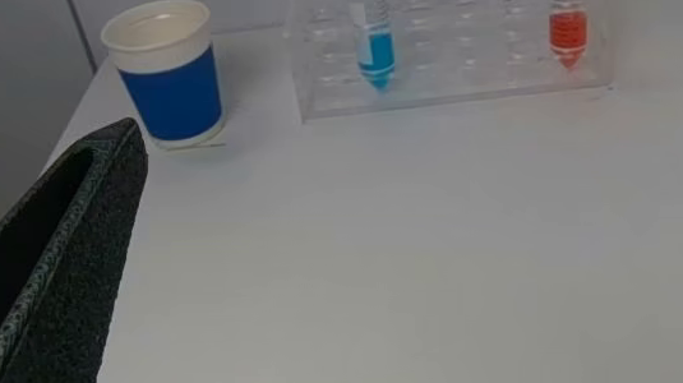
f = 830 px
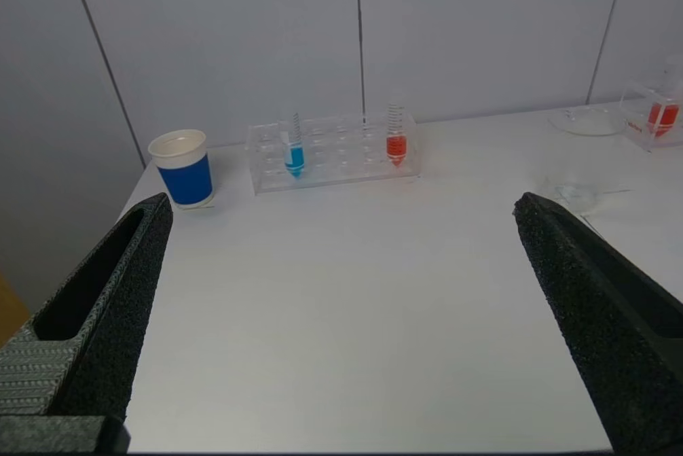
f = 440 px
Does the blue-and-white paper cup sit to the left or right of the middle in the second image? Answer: Left.
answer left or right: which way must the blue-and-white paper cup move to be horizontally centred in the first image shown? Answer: Right.
